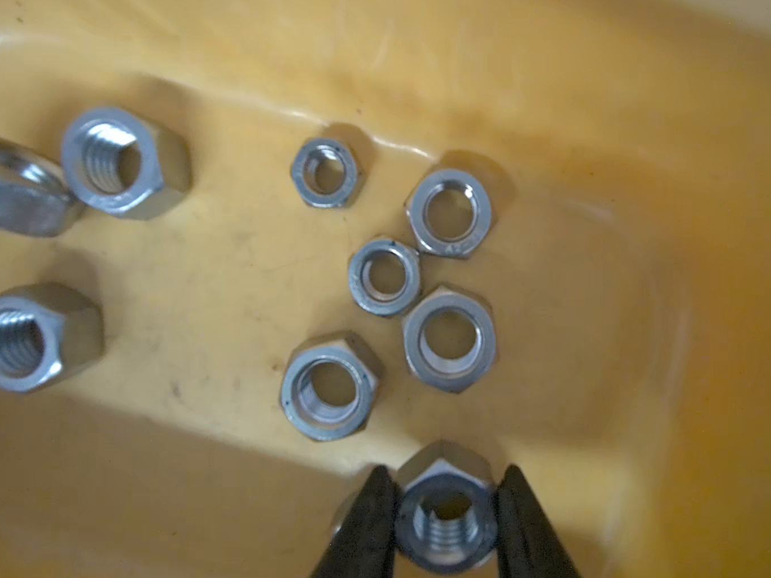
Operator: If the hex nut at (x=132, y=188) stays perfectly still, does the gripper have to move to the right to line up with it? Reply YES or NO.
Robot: NO
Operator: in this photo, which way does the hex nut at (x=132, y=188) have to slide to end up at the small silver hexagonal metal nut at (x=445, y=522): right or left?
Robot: right
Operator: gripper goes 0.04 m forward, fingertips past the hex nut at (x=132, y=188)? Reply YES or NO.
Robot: YES
